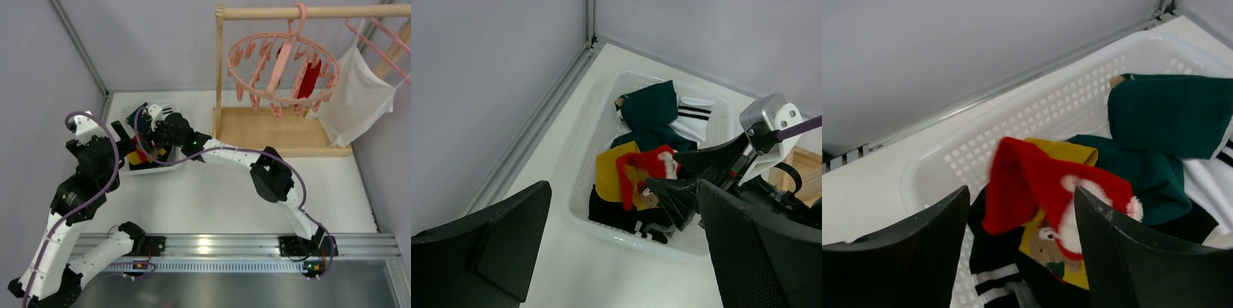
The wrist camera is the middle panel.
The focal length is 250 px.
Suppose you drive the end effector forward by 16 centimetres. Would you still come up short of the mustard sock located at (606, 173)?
Yes
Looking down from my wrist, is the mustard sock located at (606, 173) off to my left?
Yes
